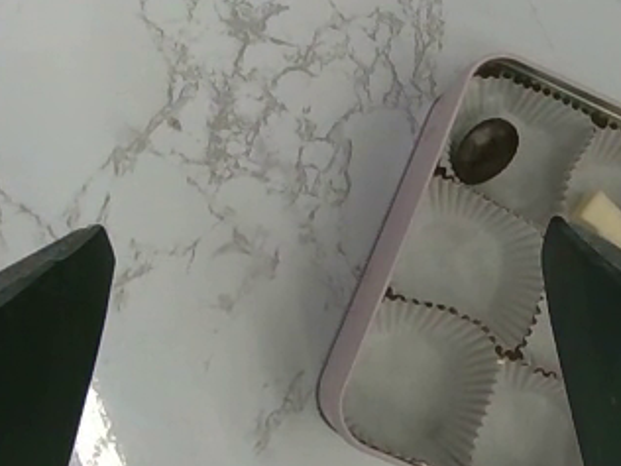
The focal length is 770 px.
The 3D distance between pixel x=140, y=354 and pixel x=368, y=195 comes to 13 cm.
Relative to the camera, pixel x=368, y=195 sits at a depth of 38 cm.
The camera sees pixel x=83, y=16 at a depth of 37 cm.
